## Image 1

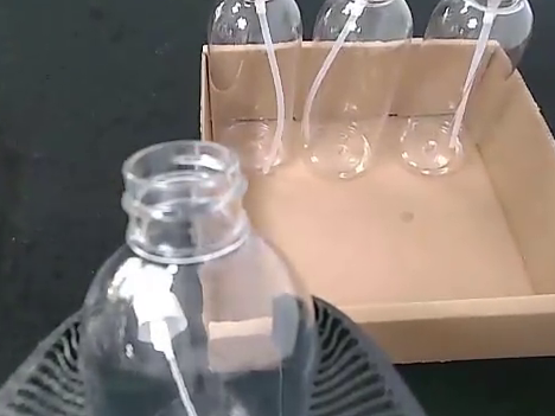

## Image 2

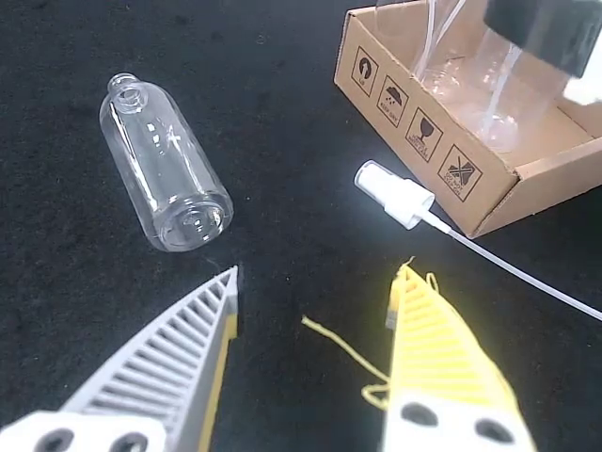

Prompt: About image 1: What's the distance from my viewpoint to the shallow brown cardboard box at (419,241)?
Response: ~0.259 meters

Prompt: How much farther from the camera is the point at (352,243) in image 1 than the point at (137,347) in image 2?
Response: 0.159 meters

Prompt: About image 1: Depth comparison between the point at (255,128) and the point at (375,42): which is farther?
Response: The point at (255,128)

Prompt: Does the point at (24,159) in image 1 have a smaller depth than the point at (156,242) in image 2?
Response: No

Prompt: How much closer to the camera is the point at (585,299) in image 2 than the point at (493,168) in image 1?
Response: 0.052 meters

